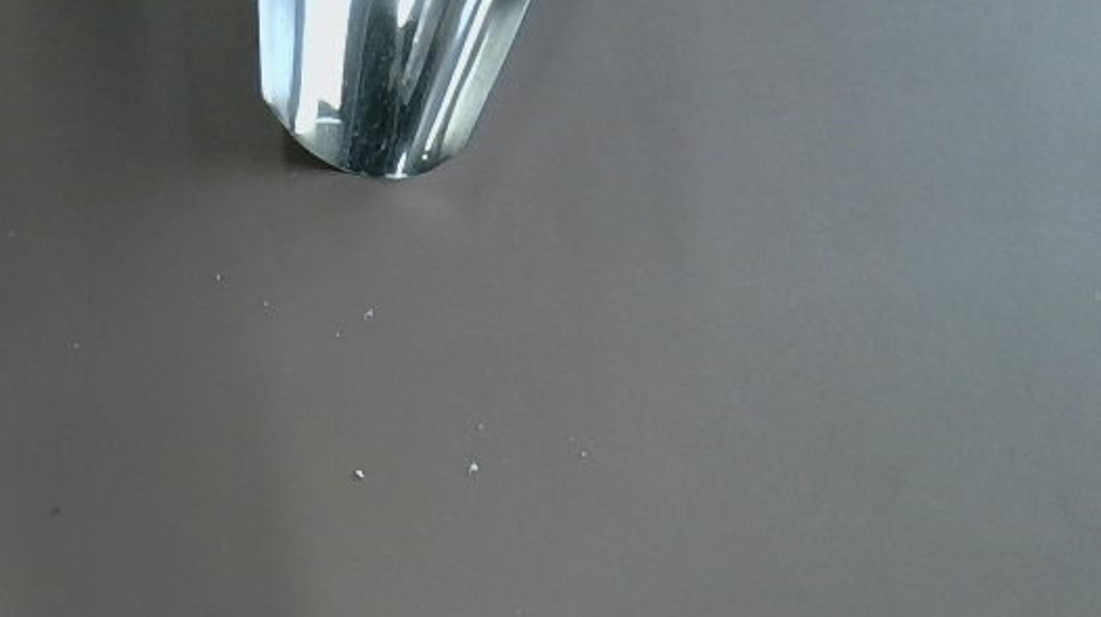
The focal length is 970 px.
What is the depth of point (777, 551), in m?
0.335
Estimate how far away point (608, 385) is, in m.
0.332
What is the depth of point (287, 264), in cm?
33.0
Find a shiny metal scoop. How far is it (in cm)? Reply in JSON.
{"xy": [392, 17], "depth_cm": 30.5}
